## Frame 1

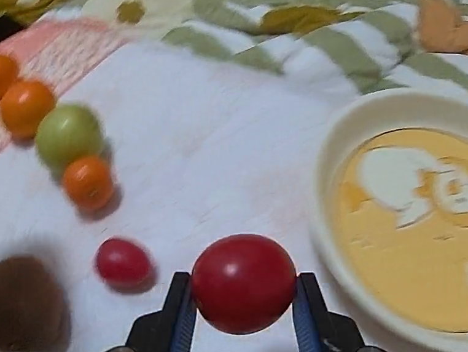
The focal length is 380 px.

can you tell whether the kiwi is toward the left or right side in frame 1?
left
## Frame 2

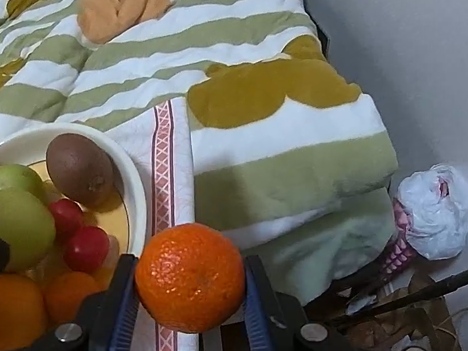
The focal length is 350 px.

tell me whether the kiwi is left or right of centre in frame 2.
left
